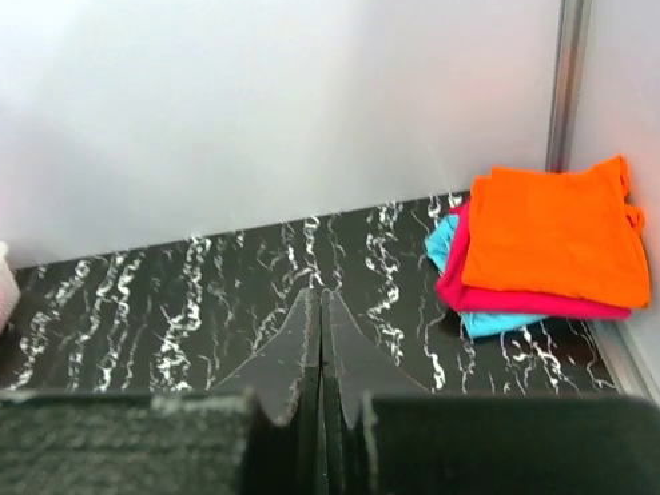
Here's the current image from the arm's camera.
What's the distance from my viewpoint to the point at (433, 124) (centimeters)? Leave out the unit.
82.4
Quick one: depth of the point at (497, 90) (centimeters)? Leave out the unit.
78.2
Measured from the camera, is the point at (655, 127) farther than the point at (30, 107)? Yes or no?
no
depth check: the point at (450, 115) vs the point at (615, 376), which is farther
point at (450, 115)
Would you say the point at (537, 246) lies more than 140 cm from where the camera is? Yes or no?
no
